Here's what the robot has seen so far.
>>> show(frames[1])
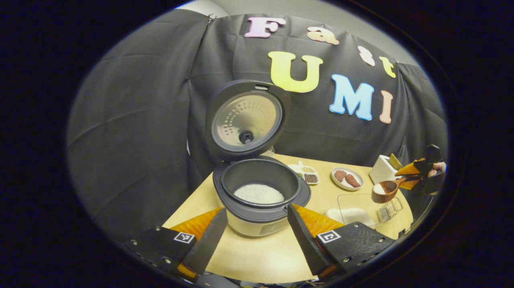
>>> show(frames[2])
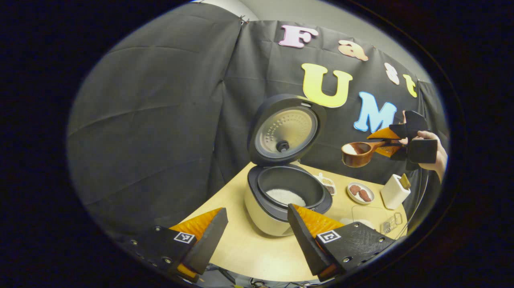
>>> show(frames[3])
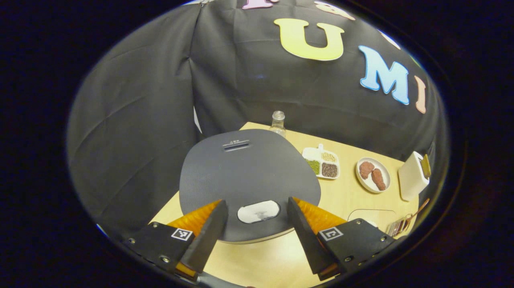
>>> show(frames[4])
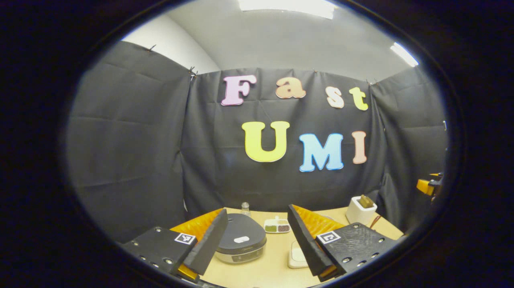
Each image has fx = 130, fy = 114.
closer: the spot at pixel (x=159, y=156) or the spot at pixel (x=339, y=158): the spot at pixel (x=159, y=156)
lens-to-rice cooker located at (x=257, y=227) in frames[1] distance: 21.9 centimeters
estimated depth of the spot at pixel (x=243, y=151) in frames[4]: 94.6 centimeters
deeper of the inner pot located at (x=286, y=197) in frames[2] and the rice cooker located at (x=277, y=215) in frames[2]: the inner pot
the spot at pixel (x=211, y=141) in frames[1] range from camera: 31.6 centimeters
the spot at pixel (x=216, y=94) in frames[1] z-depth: 23.4 centimeters
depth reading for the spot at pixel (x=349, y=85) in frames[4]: 90.6 centimeters
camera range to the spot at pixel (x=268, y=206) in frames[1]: 24.2 centimeters
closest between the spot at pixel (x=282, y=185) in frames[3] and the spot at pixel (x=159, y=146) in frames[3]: the spot at pixel (x=282, y=185) in frames[3]
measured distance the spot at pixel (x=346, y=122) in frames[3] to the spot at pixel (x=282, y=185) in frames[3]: 59.7 centimeters
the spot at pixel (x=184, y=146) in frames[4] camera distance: 95.3 centimeters
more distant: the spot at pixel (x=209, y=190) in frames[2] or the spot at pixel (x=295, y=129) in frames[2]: the spot at pixel (x=209, y=190) in frames[2]
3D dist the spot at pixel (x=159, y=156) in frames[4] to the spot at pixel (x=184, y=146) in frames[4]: 27.3 centimeters
